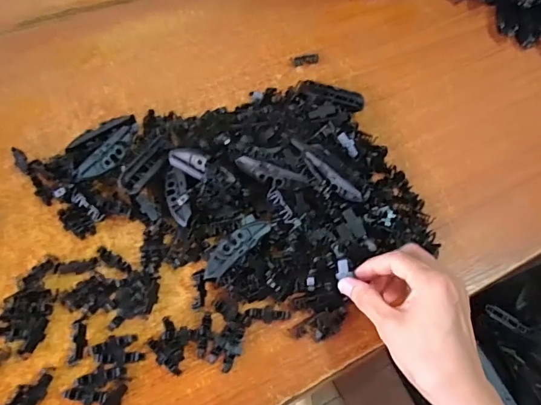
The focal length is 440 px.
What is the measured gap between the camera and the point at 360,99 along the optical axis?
18.61 inches

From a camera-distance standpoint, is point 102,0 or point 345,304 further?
point 102,0

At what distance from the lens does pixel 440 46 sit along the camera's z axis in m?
0.56

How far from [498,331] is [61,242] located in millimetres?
687

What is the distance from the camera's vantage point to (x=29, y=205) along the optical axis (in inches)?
15.41

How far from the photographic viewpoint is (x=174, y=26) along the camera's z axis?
0.54 m

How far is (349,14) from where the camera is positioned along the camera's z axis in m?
0.58

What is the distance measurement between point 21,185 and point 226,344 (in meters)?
0.24

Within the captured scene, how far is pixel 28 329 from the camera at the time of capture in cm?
32.7

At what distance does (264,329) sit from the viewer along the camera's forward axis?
34.8 centimetres

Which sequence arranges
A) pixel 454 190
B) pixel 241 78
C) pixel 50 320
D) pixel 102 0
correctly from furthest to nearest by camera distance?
pixel 102 0
pixel 241 78
pixel 454 190
pixel 50 320

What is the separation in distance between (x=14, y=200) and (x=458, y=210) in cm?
41.2

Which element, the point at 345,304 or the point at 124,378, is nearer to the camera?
the point at 124,378

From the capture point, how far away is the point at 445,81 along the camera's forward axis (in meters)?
0.53

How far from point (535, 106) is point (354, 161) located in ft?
0.85

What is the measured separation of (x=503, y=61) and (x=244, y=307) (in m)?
0.45

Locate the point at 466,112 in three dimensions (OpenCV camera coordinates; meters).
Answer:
(0.223, -0.102, 0.498)

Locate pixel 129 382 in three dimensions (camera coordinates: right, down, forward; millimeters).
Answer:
(-102, 131, 318)

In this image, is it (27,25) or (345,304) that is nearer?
(345,304)

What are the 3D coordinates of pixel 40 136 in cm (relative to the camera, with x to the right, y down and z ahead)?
(-22.8, -6.6, 43.5)

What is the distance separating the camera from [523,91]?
1.725ft

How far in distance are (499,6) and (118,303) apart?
0.61 meters

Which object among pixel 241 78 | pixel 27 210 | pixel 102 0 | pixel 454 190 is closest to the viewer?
pixel 27 210
